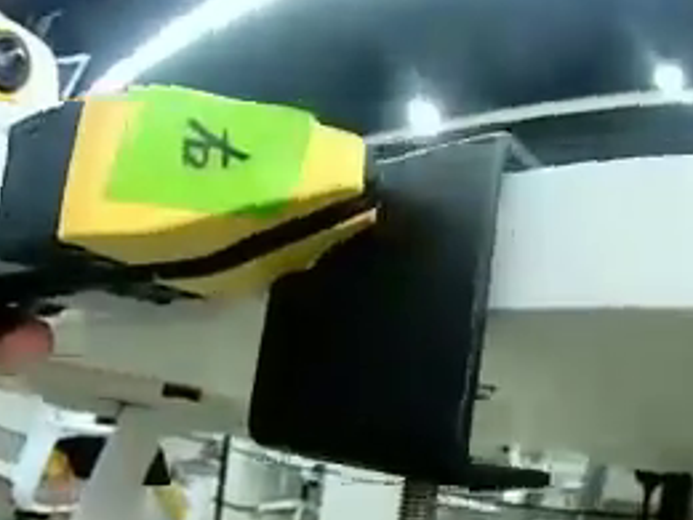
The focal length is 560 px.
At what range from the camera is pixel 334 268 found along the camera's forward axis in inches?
3.97

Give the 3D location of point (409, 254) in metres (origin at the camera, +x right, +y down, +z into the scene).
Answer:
(0.010, -0.001, 0.091)

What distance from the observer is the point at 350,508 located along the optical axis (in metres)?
3.02

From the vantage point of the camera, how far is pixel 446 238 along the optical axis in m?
0.09

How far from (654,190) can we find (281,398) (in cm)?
7.2

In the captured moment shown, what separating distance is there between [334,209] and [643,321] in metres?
0.05

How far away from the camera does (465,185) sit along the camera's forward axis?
0.09 metres

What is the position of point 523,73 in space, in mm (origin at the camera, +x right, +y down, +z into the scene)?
(1016, -1147, 3124)

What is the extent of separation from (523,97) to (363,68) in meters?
1.01

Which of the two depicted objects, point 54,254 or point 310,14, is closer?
point 54,254

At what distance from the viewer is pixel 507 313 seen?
8.5cm

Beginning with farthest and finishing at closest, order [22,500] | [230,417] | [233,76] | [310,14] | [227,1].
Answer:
1. [233,76]
2. [310,14]
3. [227,1]
4. [22,500]
5. [230,417]

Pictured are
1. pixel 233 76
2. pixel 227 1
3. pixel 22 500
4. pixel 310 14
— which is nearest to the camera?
pixel 22 500

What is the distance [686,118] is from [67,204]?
11.836 feet

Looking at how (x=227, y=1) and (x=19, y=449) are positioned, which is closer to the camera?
(x=19, y=449)

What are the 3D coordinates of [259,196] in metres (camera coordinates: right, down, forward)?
(-0.013, -0.010, 0.085)

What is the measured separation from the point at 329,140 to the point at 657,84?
334.5cm

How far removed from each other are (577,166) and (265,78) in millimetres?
3903

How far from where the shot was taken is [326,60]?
3.46 meters

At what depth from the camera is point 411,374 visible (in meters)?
0.08

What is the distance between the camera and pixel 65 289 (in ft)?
0.38

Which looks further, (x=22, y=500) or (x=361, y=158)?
(x=22, y=500)

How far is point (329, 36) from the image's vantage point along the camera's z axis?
325.1 cm
